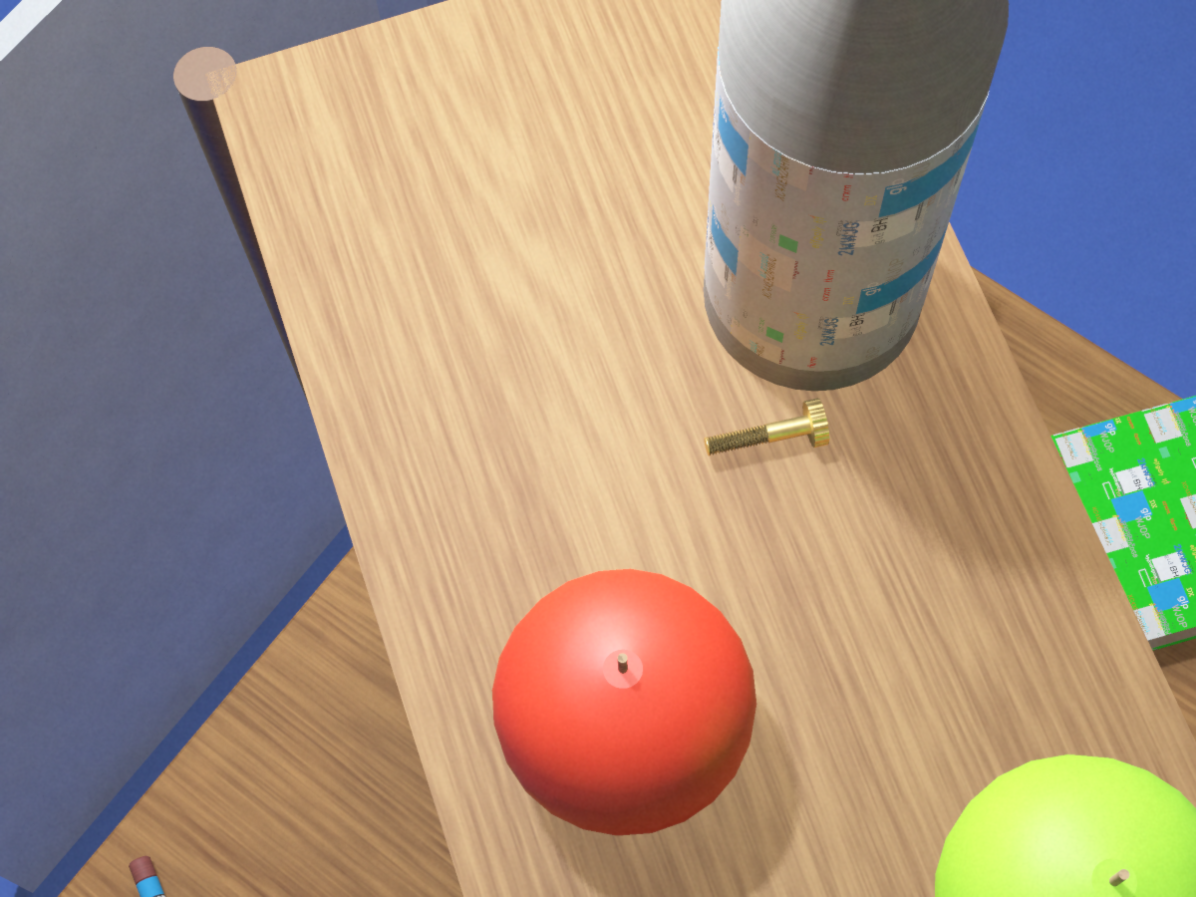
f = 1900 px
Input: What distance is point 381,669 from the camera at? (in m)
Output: 1.140
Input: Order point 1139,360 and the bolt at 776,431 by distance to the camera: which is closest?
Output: bolt at 776,431
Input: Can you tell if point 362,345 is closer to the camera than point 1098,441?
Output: yes
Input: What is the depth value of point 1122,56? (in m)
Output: 2.396
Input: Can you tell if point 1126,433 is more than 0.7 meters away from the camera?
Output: yes
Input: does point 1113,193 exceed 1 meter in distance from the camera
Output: yes
